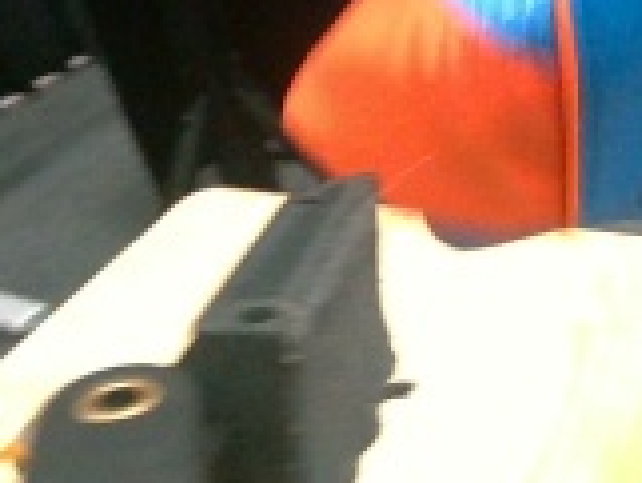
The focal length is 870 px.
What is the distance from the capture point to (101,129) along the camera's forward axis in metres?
2.357

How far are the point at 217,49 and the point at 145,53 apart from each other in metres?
0.127

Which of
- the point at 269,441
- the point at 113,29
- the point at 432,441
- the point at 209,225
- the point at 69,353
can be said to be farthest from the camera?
the point at 113,29

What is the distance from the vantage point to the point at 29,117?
2516 millimetres

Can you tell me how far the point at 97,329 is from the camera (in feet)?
2.003

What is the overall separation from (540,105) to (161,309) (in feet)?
1.635

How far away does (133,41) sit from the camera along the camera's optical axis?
1.594 m

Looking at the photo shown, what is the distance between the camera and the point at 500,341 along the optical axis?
1.657 feet

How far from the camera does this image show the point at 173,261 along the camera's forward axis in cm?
65.8

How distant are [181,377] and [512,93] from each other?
82mm

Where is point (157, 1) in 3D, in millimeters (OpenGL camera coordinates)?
(-271, 415, -1580)

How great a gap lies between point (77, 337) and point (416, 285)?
0.728 ft

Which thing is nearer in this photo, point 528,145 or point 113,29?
point 528,145

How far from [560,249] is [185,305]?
0.825 ft

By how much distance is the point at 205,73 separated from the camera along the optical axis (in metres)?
1.594

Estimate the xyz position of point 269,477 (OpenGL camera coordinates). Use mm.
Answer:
(-4, -21, -81)

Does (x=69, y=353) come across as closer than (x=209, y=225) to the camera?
Yes

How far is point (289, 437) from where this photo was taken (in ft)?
0.259

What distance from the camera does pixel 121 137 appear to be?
230.1cm

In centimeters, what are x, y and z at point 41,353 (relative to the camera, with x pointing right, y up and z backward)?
(-17.1, -7.0, -60.3)

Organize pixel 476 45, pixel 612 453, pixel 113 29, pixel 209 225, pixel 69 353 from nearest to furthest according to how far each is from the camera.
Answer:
1. pixel 476 45
2. pixel 612 453
3. pixel 69 353
4. pixel 209 225
5. pixel 113 29

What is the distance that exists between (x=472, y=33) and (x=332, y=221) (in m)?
0.058
